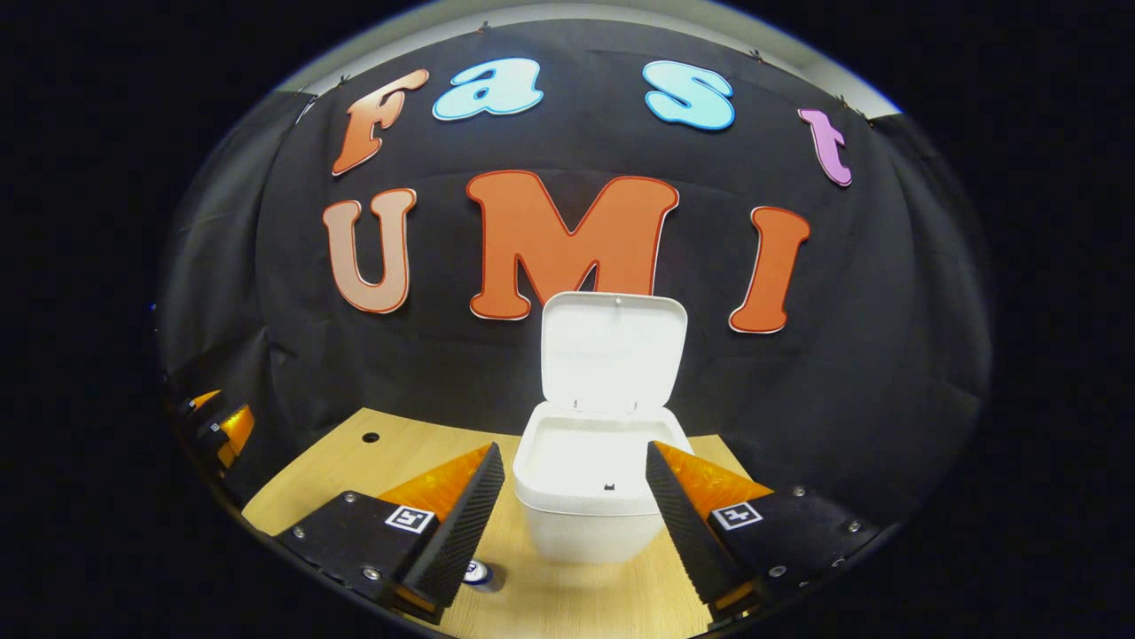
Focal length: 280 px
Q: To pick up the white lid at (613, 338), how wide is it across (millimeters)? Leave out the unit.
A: 188
